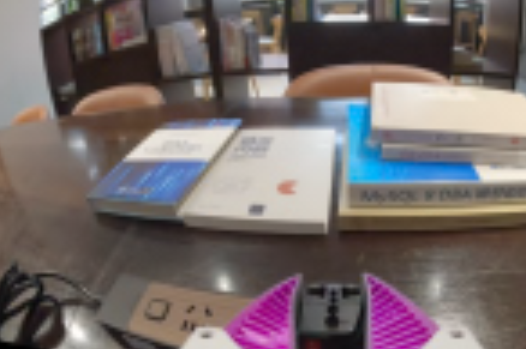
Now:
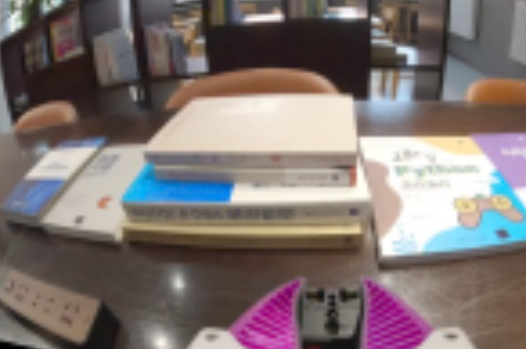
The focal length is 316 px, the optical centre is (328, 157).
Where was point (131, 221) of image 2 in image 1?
[353, 206]
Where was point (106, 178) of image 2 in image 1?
[268, 160]
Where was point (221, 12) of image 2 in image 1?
[303, 9]
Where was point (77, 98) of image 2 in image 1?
hidden
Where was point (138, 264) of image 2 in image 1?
[371, 255]
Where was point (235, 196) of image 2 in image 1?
[480, 175]
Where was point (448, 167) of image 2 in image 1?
out of view
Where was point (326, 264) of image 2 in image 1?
out of view
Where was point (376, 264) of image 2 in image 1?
out of view
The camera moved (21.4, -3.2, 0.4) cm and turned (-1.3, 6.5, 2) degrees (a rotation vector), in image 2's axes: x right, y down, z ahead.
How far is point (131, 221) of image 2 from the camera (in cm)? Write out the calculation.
Same point in image 1: (353, 206)
Lens distortion: too large to triangulate
Depth ≈ 30.5 cm
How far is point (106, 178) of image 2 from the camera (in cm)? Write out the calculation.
Same point in image 1: (268, 160)
Lens distortion: too large to triangulate
Depth ≈ 39.2 cm
